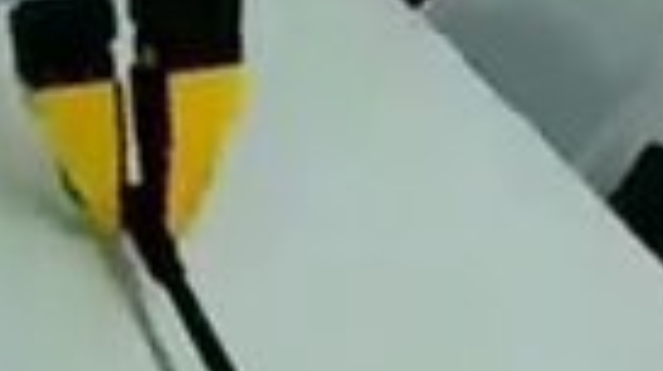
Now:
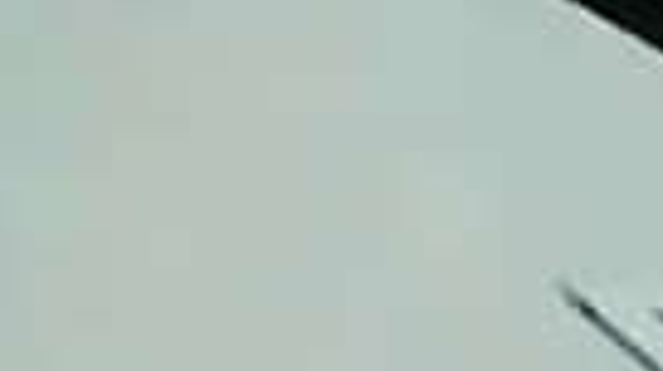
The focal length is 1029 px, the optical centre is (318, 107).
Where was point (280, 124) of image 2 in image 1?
[440, 308]
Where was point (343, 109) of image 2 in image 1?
[482, 305]
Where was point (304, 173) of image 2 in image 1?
[463, 362]
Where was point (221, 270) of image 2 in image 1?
out of view
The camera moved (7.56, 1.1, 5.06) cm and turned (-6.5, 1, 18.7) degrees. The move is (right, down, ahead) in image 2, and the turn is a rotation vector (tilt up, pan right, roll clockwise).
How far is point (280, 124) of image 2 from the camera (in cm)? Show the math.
Same point in image 1: (440, 308)
Lens distortion: small
With the camera's turn undone = (440, 308) rotated by (6.5, -1, -18.7) degrees = (459, 145)
Shift in x = 459 - 280 = 179 px
Pixels from centre = 459 - 318 = 141 px
Depth = (focal length * move right - pixels from centre * move ahead) / shift = (1029 * 7.56 - 141 * 5.06) / 179 = (7779.24 - 713.46) / 179 = 7065.78 / 179 = 39.5 cm
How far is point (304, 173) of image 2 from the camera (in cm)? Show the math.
Same point in image 1: (463, 362)
Lens distortion: too large to triangulate
Depth: about 34.4 cm
